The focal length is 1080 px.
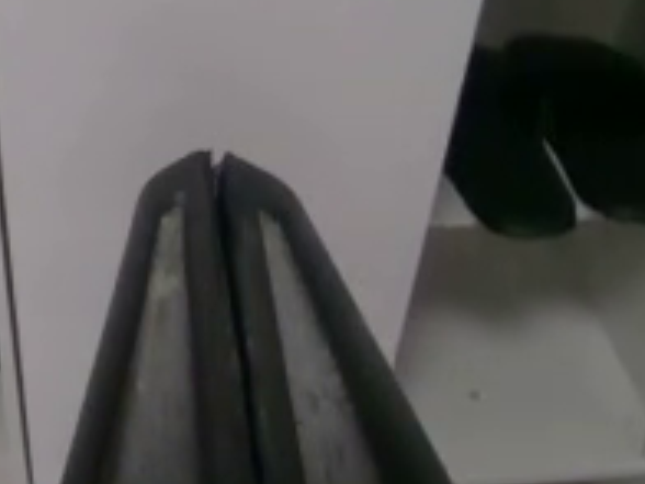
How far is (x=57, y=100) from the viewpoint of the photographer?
0.559m

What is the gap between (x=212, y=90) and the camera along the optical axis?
0.585m

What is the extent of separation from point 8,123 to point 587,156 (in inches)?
18.85

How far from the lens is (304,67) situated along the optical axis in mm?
593

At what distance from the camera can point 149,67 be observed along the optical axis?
56.3cm

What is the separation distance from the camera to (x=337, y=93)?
24.08 inches

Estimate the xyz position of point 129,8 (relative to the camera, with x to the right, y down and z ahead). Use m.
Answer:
(-0.097, -0.117, 0.535)

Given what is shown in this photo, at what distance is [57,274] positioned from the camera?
0.644m

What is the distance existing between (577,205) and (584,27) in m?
0.237

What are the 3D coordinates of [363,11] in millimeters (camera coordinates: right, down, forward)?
(19, -121, 579)

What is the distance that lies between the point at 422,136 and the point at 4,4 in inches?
10.17

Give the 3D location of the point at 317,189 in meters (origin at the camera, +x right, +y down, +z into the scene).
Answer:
(-0.005, -0.031, 0.654)

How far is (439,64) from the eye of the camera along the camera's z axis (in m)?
0.617

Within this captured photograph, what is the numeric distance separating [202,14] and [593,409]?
0.604 meters

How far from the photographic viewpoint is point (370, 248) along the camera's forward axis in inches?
27.67

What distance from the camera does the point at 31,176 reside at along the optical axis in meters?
0.587
